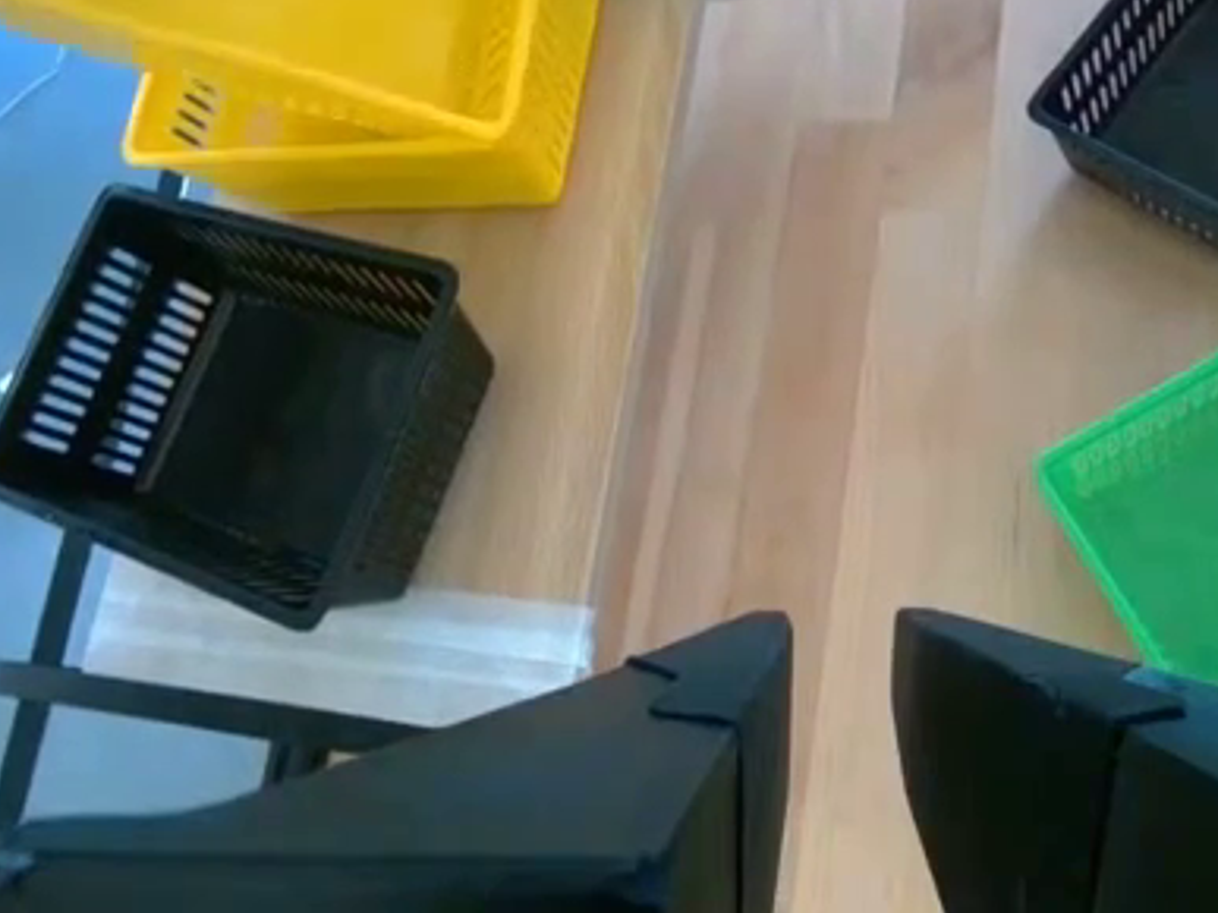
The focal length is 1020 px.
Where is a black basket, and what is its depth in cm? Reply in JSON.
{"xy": [243, 401], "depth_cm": 37.7}
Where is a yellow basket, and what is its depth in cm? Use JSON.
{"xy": [461, 1], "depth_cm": 38.2}
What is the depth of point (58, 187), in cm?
194.2
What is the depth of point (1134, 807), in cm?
6.1
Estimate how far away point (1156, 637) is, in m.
0.41
